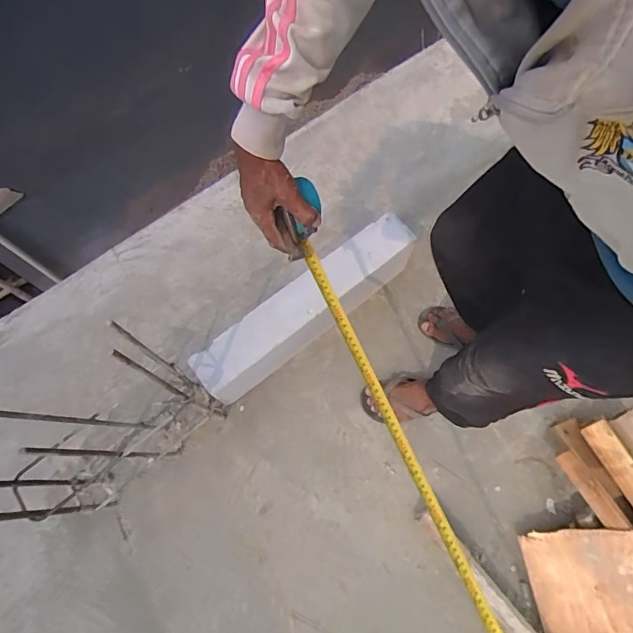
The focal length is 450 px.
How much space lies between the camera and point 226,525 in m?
1.074

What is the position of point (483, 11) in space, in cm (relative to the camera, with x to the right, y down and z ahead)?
(9.5, -17.3, 24.9)

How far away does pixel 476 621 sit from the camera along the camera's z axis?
994 millimetres

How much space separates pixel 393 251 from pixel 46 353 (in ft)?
3.184

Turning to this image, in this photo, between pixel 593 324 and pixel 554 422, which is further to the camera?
pixel 554 422

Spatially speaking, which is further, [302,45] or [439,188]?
[439,188]

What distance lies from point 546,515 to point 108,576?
3.371 feet

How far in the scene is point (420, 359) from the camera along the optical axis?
1.184 m

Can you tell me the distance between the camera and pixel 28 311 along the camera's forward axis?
4.087ft

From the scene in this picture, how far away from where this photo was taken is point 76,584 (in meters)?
1.069

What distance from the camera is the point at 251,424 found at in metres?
1.141

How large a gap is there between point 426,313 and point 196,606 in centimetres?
87.8

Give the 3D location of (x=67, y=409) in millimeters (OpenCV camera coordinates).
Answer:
(-628, 233, 1139)

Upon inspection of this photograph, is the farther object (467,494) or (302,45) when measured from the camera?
(467,494)

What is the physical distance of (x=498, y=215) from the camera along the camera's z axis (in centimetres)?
64.6

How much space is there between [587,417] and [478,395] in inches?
22.65

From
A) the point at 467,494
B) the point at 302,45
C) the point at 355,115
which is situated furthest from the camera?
the point at 355,115

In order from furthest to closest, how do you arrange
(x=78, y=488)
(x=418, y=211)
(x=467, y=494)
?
1. (x=418, y=211)
2. (x=467, y=494)
3. (x=78, y=488)

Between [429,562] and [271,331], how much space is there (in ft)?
2.049

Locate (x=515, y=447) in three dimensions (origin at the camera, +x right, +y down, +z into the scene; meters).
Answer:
(0.483, 0.315, 1.108)

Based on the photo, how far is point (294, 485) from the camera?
1105 millimetres

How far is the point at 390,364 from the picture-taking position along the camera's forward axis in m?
1.184

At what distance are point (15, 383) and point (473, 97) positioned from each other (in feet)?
5.145
